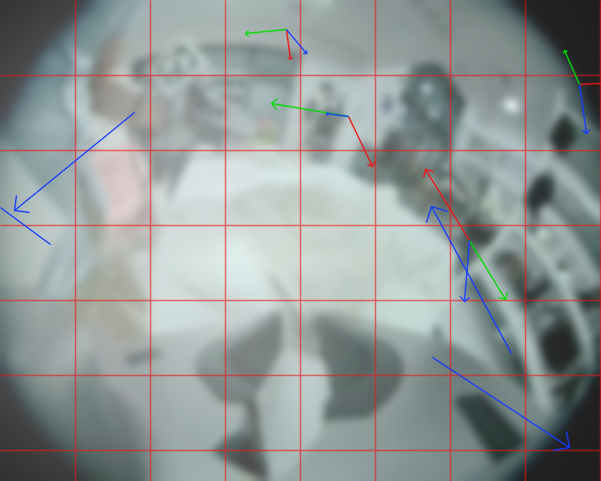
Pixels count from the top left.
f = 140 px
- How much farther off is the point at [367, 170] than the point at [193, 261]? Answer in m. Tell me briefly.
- Looks like 3.10 m.
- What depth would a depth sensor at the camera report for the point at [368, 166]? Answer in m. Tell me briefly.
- About 3.27 m from the camera.
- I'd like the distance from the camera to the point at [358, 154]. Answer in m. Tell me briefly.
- The point at [358, 154] sits about 2.84 m away.
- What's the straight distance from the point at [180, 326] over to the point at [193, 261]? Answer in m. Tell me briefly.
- ~0.07 m
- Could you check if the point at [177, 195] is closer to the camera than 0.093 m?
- no
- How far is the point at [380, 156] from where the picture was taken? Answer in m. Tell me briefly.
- The point at [380, 156] sits about 2.86 m away.
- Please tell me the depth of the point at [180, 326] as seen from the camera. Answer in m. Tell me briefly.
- About 0.09 m from the camera.
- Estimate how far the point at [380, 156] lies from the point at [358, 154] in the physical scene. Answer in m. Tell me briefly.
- I get 0.61 m.
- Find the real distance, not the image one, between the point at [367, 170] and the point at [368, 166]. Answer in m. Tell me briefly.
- I get 0.15 m.
